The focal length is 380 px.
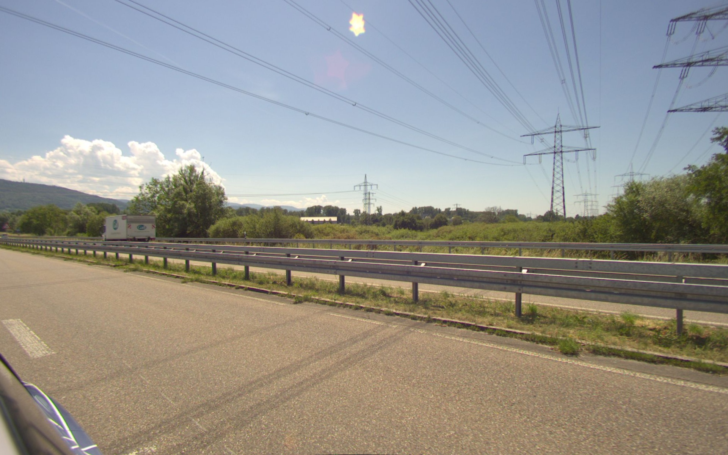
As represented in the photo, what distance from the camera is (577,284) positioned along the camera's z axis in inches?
208

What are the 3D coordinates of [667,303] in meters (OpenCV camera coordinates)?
(3.74, 0.91, 4.58)

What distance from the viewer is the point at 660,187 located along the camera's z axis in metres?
28.2

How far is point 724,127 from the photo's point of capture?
2182 centimetres

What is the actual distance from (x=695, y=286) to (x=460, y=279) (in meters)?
2.99

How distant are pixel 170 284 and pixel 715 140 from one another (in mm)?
29286

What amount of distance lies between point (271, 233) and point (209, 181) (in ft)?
94.4

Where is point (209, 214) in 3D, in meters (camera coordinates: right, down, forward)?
(-25.97, -1.95, 65.74)

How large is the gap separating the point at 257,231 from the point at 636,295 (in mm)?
48780

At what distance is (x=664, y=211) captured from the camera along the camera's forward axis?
27818mm

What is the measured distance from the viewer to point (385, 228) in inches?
2618

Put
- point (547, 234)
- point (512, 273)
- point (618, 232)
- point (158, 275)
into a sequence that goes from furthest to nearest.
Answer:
point (547, 234)
point (618, 232)
point (158, 275)
point (512, 273)

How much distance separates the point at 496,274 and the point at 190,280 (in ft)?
29.1

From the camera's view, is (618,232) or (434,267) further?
(618,232)

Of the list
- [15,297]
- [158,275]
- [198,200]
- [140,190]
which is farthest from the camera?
[140,190]

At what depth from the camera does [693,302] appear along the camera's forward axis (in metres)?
4.45

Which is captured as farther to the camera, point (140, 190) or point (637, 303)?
point (140, 190)

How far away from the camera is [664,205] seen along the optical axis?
28.1m

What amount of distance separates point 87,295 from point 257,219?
42.5 metres

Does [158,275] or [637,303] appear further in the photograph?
[158,275]

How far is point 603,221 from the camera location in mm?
32353

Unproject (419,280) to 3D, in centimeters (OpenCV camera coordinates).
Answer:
(112, 95, 688)

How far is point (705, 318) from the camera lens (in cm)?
607
